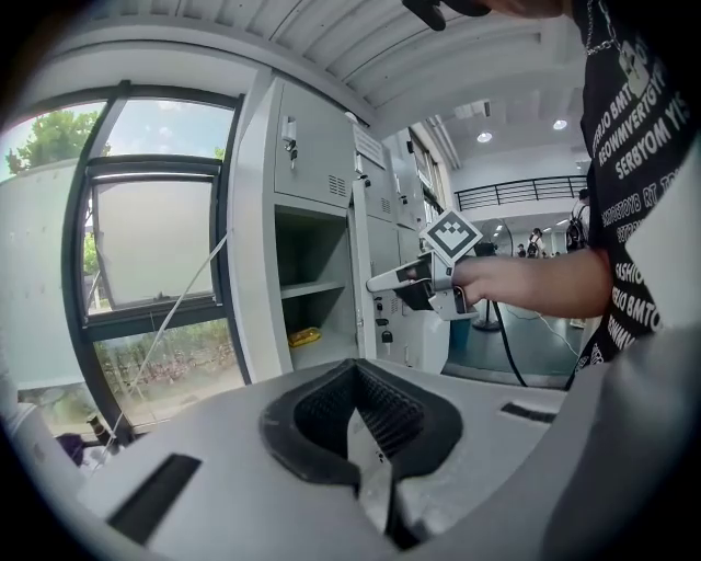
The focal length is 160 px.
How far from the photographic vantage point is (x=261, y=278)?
356 mm

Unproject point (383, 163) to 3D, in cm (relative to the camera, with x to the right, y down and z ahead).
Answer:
(15.4, -56.3, 70.9)

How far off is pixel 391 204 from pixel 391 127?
1494 millimetres

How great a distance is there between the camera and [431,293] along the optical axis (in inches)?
10.05

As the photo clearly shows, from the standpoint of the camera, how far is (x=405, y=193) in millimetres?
871

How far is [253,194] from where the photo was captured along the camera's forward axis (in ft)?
1.20

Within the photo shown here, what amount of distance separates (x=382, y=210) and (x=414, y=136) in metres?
5.40

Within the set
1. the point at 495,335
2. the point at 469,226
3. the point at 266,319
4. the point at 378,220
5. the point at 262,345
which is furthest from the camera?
the point at 495,335

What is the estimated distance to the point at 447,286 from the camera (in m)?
0.22

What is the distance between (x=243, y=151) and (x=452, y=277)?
810mm

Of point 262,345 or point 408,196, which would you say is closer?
point 262,345

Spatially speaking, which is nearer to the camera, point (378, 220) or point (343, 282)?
point (343, 282)

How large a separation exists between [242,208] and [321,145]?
1.086 feet

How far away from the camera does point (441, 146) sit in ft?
15.05

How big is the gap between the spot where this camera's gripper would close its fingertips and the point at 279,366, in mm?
341

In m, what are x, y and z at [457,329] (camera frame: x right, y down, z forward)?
(1.104, 0.536, 1.537)

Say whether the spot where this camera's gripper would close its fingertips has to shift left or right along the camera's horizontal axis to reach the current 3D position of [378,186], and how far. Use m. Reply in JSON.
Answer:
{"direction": "right", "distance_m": 0.106}

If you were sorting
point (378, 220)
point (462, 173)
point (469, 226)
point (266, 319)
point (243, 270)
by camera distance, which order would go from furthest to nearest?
point (462, 173) > point (378, 220) > point (243, 270) > point (266, 319) > point (469, 226)

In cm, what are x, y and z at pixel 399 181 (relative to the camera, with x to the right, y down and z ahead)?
(25.4, -52.9, 80.8)

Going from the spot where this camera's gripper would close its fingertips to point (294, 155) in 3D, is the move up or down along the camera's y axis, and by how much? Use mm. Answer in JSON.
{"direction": "up", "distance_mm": 361}

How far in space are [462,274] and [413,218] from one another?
827 millimetres

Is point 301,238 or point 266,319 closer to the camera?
point 266,319

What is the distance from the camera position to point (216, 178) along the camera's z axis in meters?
0.74

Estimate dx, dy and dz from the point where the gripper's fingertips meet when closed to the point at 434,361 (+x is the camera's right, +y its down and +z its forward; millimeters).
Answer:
(597, 559, 970)

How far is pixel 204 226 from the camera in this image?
0.78 meters

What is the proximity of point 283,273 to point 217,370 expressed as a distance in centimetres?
85.0

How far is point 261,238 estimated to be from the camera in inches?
13.15
